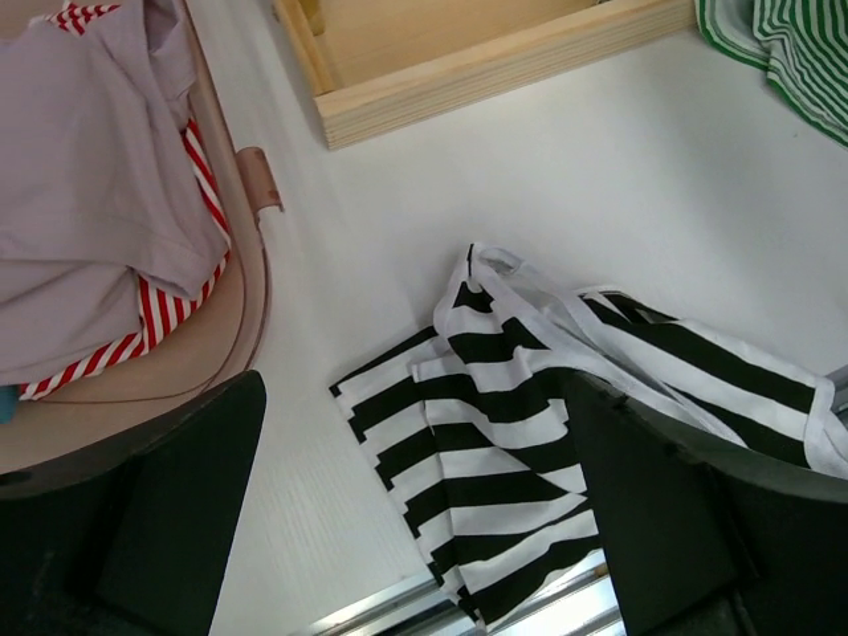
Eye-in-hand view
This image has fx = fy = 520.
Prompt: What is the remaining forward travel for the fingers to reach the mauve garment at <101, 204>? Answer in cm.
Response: 14.8

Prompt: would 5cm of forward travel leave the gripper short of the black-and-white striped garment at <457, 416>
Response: Yep.

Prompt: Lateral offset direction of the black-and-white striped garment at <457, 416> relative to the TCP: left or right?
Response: right

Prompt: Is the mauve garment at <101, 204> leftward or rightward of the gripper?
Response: left

